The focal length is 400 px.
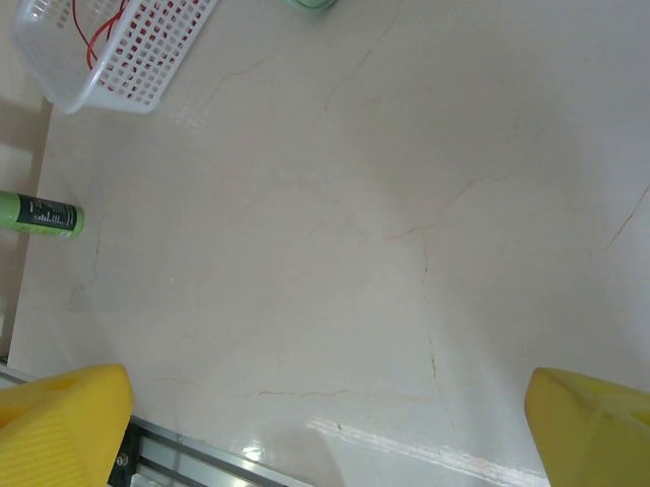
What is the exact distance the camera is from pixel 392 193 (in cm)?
34.5

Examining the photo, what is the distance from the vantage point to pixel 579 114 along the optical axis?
0.928 ft

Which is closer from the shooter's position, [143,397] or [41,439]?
[41,439]

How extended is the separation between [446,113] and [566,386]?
11.48 inches

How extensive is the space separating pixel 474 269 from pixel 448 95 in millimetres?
147

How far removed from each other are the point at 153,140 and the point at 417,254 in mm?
386

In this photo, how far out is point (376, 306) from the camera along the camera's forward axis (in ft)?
1.107

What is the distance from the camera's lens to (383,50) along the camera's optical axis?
1.215 feet

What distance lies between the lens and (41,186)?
0.657 meters

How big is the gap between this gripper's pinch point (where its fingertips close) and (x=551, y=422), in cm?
4.9

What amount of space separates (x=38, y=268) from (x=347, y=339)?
1.807 ft

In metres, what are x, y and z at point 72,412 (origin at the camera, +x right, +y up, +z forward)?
(-0.047, -0.032, 0.075)

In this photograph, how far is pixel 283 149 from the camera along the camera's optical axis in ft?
1.351

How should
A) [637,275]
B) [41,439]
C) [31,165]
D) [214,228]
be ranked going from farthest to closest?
[31,165]
[214,228]
[637,275]
[41,439]

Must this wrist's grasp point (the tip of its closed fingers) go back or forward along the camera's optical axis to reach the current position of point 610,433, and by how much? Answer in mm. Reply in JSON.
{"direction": "back", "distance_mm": 26}

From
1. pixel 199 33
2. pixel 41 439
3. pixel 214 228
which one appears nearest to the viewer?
pixel 41 439

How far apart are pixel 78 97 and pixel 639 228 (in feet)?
1.705

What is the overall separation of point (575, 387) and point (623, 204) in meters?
0.242

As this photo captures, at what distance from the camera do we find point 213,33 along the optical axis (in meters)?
0.493

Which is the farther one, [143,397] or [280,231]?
[143,397]

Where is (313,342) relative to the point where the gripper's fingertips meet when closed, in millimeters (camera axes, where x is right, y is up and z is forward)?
(-10, -56, 269)

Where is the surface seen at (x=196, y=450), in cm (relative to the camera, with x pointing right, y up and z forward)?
(-13.2, -21.7, 41.3)

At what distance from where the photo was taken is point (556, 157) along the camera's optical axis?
28.6 cm

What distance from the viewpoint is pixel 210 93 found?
480 millimetres

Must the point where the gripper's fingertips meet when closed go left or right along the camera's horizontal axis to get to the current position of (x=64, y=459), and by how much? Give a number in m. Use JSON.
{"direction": "left", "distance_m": 0.049}

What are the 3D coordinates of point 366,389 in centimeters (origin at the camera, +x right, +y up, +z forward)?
(3.6, -12.1, 33.2)

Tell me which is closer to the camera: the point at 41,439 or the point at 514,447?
the point at 41,439
